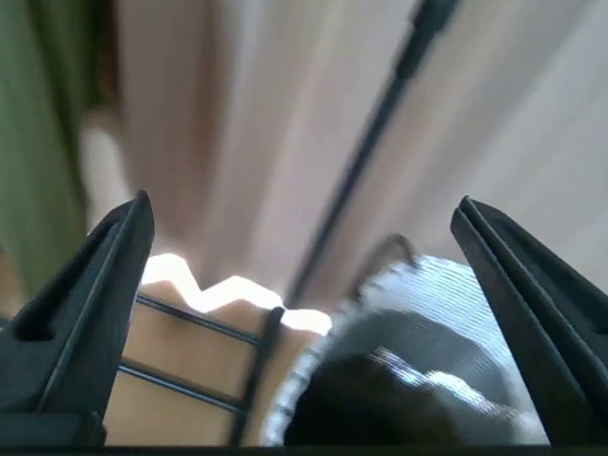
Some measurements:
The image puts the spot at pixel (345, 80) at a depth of 24.8 in.
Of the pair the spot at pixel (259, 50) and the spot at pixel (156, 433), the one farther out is the spot at pixel (156, 433).
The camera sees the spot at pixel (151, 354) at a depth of 32.5 in.
